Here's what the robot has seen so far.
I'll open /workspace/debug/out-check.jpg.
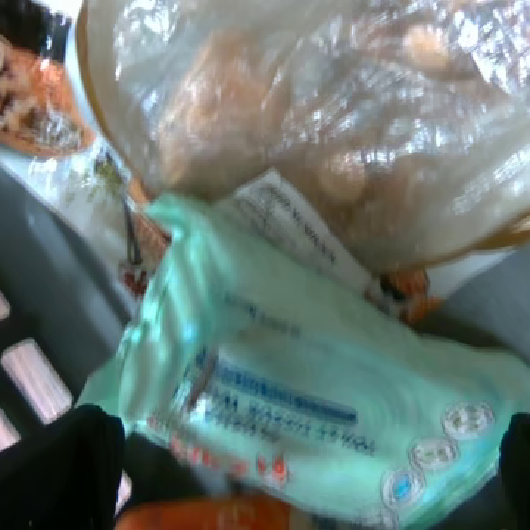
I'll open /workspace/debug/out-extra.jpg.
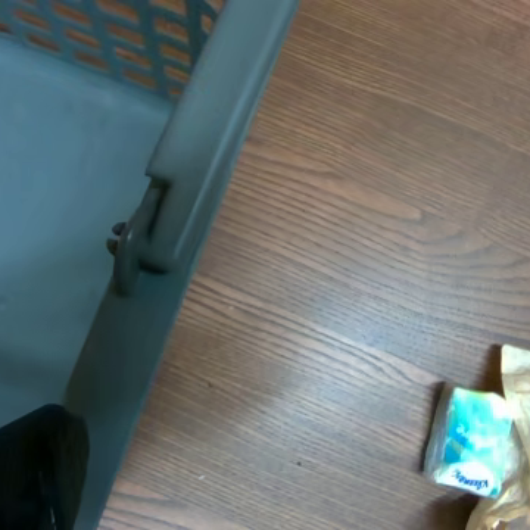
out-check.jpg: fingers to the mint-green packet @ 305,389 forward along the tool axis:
0.6 inches
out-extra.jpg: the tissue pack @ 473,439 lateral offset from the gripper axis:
4.8 inches right
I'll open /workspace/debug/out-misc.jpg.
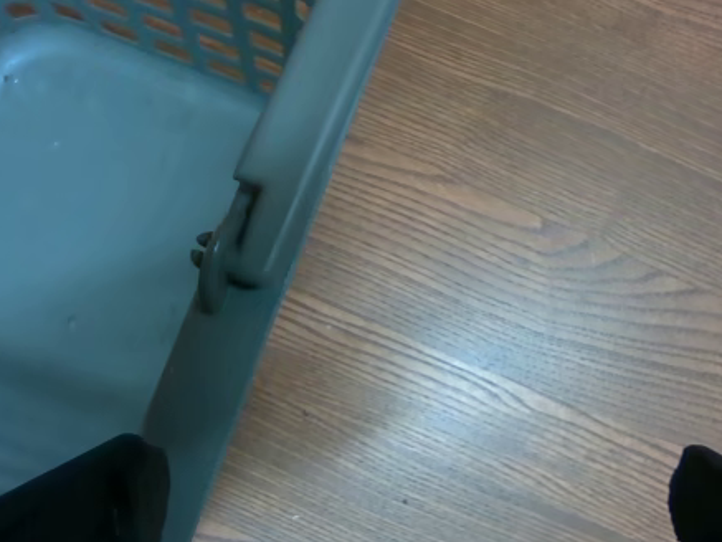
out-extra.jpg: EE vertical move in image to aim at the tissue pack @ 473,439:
down
